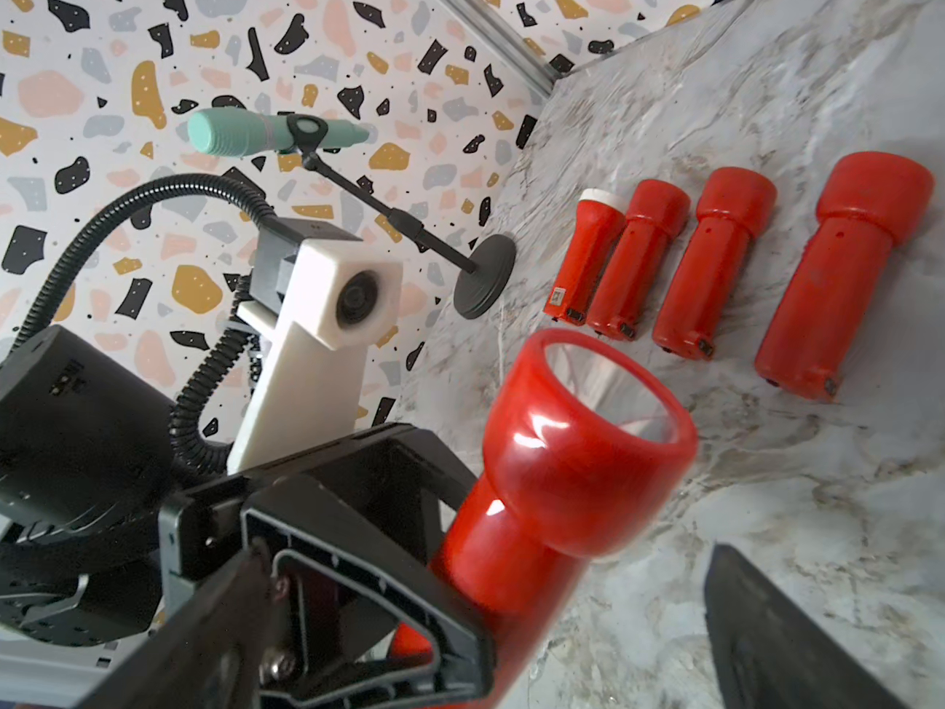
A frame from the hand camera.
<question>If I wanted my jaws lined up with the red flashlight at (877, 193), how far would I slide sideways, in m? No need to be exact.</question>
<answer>Right 0.19m</answer>
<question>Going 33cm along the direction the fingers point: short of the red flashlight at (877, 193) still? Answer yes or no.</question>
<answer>No</answer>
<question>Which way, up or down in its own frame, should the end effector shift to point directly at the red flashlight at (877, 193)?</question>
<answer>Up</answer>
